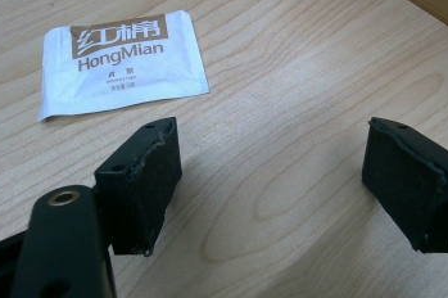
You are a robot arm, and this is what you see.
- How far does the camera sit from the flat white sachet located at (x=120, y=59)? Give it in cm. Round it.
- around 12cm
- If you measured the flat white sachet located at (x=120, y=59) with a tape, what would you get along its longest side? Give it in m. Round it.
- around 0.07m
